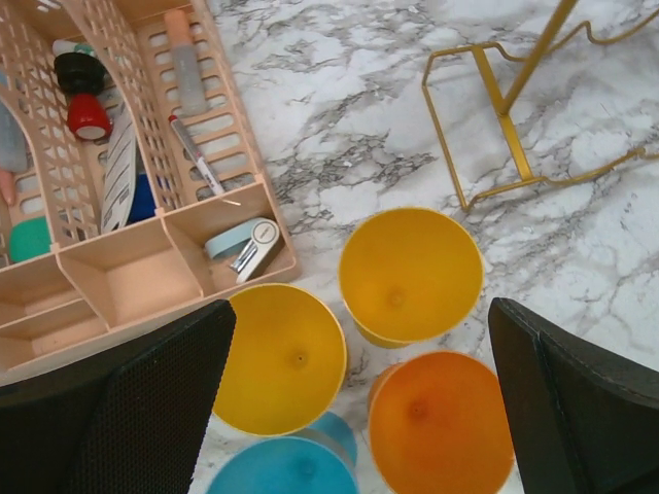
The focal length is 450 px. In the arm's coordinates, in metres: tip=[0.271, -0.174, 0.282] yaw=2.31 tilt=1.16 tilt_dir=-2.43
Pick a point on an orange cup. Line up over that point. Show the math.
Orange cup: at (440, 436)
Spot straight below the gripper: (356, 356)
Error right in the picture ~ 0.054 m
Error up in the picture ~ -0.058 m
Picture right, in the arm's axes = (cos(yaw), sin(yaw)) = (cos(2.31), sin(2.31)) = (-0.674, 0.739)
Picture up, in the arm's axes = (-sin(yaw), cos(yaw)) = (-0.739, -0.674)
Move = error right * picture right + error up * picture up = 0.054 * (-0.674, 0.739) + (-0.058) * (-0.739, -0.674) = (0.006, 0.079) m
Goal = tip + move = (0.271, -0.174) + (0.006, 0.079) = (0.277, -0.095) m
Distance to move = sqrt(0.006**2 + 0.079**2) = 0.079 m
Lined up already (within 0.02 m)? 0.079 >= 0.02, so no
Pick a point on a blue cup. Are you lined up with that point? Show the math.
Blue cup: at (297, 463)
Spot straight below the gripper: (356, 356)
Error right in the picture ~ -0.033 m
Error up in the picture ~ -0.066 m
Picture right, in the arm's axes = (cos(yaw), sin(yaw)) = (cos(2.31), sin(2.31)) = (-0.674, 0.739)
Picture up, in the arm's axes = (-sin(yaw), cos(yaw)) = (-0.739, -0.674)
Move = error right * picture right + error up * picture up = -0.033 * (-0.674, 0.739) + (-0.066) * (-0.739, -0.674) = (0.071, 0.020) m
Goal = tip + move = (0.271, -0.174) + (0.071, 0.020) = (0.342, -0.154) m
Distance to move = sqrt(0.071**2 + 0.020**2) = 0.074 m
Lined up (within 0.02 m)? 0.074 >= 0.02, so no
